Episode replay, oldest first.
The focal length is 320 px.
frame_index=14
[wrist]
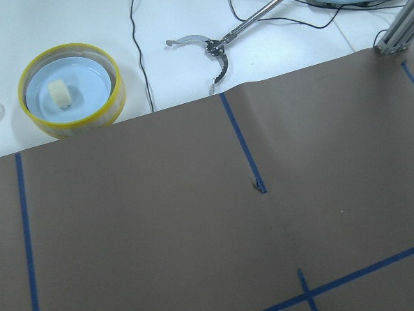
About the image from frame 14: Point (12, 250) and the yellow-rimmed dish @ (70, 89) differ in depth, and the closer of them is point (12, 250).
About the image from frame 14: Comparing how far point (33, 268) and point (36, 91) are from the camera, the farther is point (36, 91).
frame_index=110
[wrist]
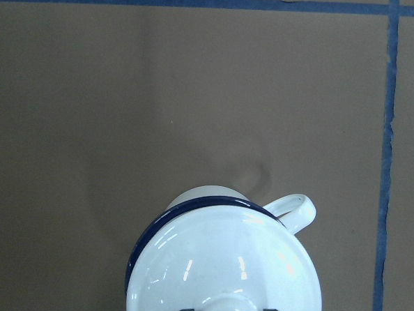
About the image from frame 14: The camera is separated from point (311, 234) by 0.534 metres.
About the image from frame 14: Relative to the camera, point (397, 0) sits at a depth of 0.796 metres.
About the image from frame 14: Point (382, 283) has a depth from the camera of 0.507 metres.
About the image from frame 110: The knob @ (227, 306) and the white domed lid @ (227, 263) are 0.018 metres apart.
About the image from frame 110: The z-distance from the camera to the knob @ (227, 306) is 0.142 metres.
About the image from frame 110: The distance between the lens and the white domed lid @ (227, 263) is 0.150 metres.
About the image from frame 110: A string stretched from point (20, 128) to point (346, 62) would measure 0.301 metres.
